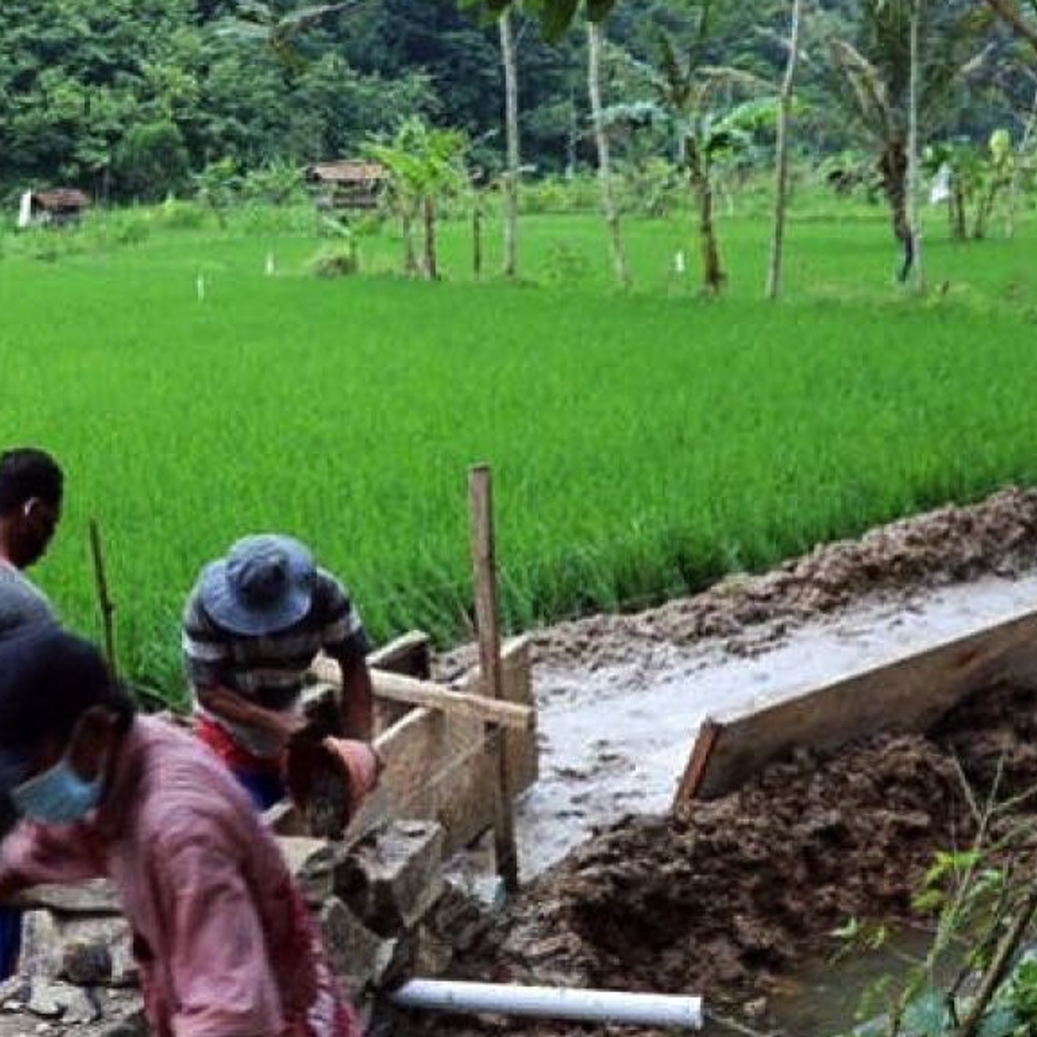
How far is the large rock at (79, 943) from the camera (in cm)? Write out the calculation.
Edges: (19, 955), (138, 964)
Actual size ≈ 20.3 cm
Size in pixels = √((138 − 19)² + (964 − 955)²) = 119 px
Focal length ≈ 1890 px
Depth = focal length × actual size / size in pixels = 1890 × 20.3 / 119 = 322.4 cm
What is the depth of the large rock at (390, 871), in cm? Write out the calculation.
Edges: (392, 823), (392, 934)
Actual size ≈ 23.9 cm
Size in pixels = 934 − 823 = 111 px
Depth = focal length × actual size / size in pixels = 1890 × 23.9 / 111 = 406.9 cm
